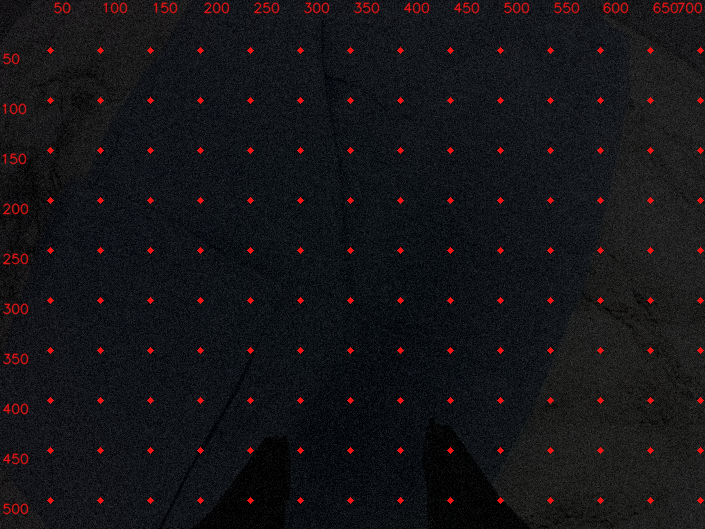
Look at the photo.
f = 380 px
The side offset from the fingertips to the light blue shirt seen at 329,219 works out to 6 mm left.
